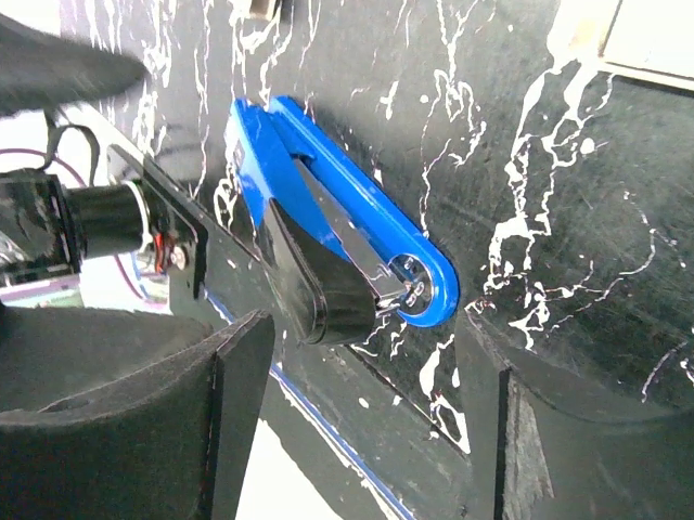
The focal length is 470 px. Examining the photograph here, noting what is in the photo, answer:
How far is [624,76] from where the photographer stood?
5.42 inches

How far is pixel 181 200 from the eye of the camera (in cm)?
40.1

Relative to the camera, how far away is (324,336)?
17.4cm

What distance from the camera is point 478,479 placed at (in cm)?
11.1

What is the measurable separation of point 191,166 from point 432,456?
0.271 metres

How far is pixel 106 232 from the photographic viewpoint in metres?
0.402

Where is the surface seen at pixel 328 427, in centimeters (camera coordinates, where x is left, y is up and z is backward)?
(1.2, -10.6, -29.9)

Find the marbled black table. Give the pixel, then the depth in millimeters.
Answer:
(631,272), 146 millimeters

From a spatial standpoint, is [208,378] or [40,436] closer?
[40,436]

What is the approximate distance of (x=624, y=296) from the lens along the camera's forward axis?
14.9 centimetres

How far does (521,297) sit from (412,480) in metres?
0.130

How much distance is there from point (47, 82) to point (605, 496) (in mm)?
124

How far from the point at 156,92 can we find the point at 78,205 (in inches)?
4.31

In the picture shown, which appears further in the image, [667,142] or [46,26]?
[46,26]

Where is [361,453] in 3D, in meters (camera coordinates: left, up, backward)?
(-0.009, -0.116, -0.280)

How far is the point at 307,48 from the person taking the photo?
24.4 cm

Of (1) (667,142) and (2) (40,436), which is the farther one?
(1) (667,142)

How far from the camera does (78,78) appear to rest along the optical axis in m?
0.104
